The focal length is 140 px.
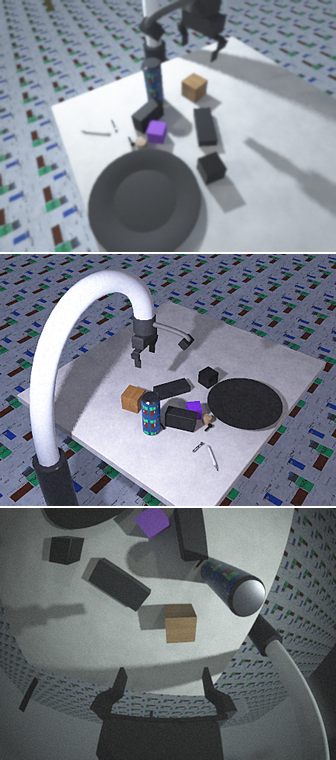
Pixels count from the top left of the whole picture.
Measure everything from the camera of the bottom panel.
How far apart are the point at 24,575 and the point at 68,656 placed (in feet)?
0.93

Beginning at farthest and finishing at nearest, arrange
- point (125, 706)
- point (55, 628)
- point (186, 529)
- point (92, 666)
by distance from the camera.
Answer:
1. point (125, 706)
2. point (92, 666)
3. point (55, 628)
4. point (186, 529)

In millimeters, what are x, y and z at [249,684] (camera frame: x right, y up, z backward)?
(1435, -887, -2094)

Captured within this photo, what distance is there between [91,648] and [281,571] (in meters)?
1.59

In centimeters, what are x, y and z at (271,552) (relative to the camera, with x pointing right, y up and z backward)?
(22.2, 17.4, -20.9)

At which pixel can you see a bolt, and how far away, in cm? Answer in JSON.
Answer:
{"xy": [199, 563], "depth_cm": 22.9}

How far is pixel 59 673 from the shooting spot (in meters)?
0.43

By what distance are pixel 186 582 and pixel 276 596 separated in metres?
1.44

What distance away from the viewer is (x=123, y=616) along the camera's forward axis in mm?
298

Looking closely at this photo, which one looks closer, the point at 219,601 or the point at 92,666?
the point at 219,601

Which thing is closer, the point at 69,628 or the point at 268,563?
the point at 268,563

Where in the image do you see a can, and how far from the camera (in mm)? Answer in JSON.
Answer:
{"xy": [234, 587], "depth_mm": 132}

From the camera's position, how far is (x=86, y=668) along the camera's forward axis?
0.41 metres

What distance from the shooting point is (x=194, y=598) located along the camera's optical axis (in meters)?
0.28

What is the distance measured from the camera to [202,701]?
231.8 cm

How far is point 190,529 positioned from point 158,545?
0.251ft

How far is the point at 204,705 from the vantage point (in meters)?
2.45

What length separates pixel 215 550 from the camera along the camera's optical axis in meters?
0.22

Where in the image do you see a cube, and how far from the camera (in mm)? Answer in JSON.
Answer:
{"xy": [180, 623], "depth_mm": 246}

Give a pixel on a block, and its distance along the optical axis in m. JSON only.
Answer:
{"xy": [119, 584], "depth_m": 0.230}

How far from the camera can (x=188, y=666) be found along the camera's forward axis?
40.4 cm
